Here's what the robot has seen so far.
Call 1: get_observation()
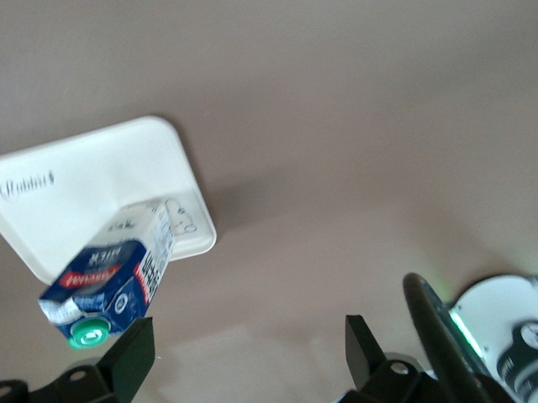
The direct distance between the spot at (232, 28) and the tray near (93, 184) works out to 28.0 cm.
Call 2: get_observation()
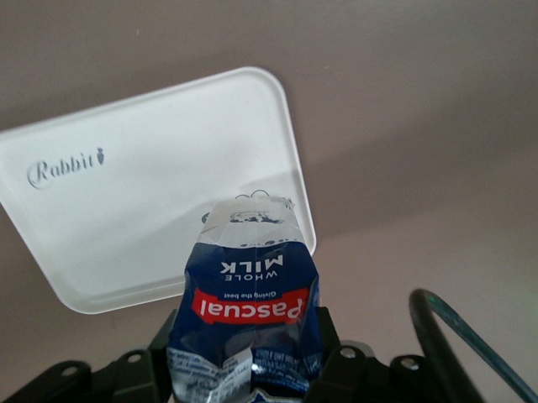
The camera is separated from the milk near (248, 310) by 13.3 cm.
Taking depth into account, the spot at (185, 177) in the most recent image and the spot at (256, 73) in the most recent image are 12.3 cm apart.
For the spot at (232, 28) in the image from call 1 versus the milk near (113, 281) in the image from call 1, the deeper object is the spot at (232, 28) in the image from call 1.
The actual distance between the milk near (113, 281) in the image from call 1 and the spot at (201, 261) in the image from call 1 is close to 22.9 cm.
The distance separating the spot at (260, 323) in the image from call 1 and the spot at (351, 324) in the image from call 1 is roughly 50.2 cm.
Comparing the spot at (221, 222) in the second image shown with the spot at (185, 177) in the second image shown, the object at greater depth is the spot at (185, 177) in the second image shown.
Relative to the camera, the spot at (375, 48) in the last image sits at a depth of 30.0 cm.
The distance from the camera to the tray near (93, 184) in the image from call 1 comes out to 45.0 cm.
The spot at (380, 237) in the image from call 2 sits 37.5 cm from the camera.
